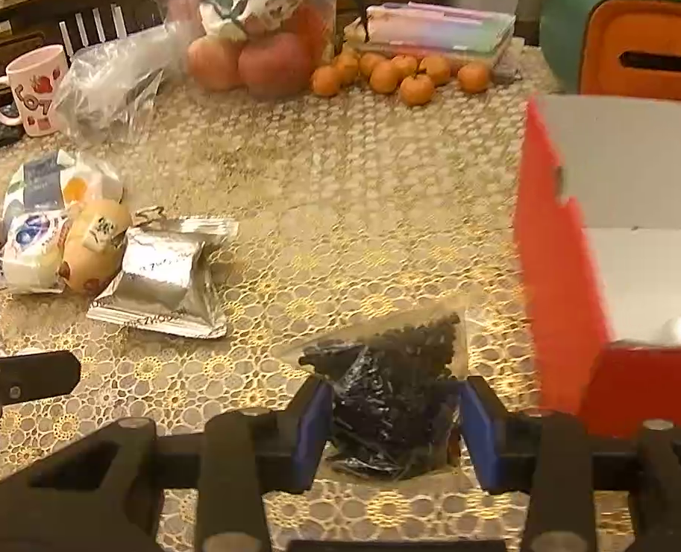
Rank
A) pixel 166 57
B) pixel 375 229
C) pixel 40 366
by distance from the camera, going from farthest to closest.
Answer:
pixel 166 57 → pixel 375 229 → pixel 40 366

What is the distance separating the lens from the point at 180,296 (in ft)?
1.136

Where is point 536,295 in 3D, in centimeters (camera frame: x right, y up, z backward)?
(11.3, -1.2, -30.9)

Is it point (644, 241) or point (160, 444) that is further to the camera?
point (644, 241)

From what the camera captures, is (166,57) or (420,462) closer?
(420,462)

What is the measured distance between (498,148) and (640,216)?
15.4cm

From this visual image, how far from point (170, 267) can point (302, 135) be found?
0.234 m

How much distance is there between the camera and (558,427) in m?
0.090

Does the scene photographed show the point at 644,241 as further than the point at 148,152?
No

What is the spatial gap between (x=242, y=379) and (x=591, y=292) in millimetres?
206

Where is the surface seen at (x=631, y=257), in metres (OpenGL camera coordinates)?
(0.206, 0.012, -0.357)

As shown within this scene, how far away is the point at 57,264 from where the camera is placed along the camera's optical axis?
38.3 cm

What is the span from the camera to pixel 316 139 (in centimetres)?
52.1

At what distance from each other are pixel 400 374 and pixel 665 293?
10.93 inches

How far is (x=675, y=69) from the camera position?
431mm

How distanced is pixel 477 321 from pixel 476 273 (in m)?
0.044

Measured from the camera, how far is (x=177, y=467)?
0.090 metres

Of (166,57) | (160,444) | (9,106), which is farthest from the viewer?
(9,106)

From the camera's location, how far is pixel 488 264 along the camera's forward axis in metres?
0.373

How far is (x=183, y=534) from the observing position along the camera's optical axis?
0.252 meters

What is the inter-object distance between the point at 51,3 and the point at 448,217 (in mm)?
1947

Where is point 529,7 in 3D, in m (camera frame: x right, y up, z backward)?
(0.614, 0.901, -1.625)

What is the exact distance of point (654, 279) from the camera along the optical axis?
33.9cm
